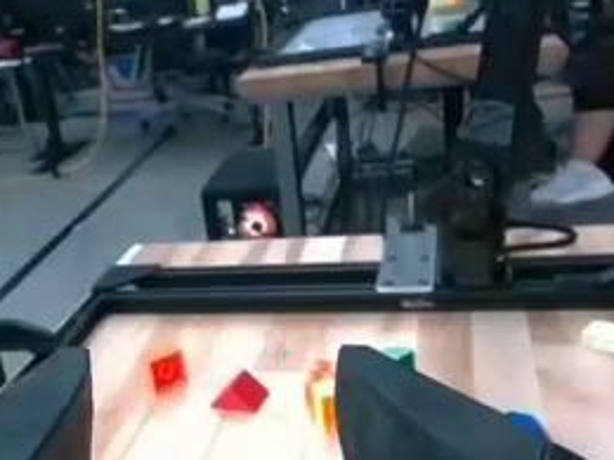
please estimate depth for the spot at (419, 303) 73.6 cm
How far into the scene is the spot at (277, 253), counting from the camera? 90.2 cm
Distance between the spot at (591, 291) and the spot at (277, 253) please 33.3 cm
Based on this photo, what's the distance between the spot at (123, 225) and the spot at (211, 409)? 333.9 cm
What is the depth value of the spot at (591, 291)? 71.3 cm
